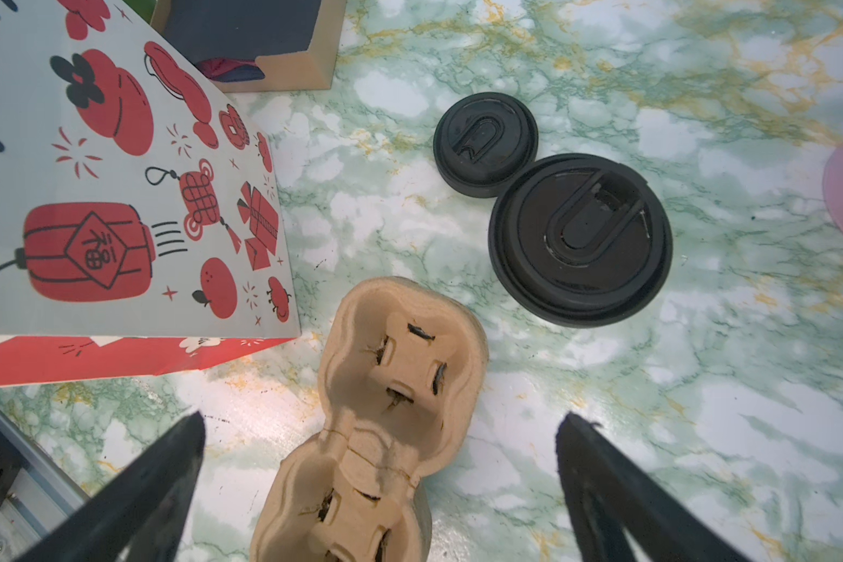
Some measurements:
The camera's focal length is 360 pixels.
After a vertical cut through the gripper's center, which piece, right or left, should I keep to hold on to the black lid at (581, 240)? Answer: right
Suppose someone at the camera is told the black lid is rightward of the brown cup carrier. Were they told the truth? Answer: yes
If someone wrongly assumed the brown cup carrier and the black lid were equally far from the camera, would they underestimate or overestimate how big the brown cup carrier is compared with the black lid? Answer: underestimate
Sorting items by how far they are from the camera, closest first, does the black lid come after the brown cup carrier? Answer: no
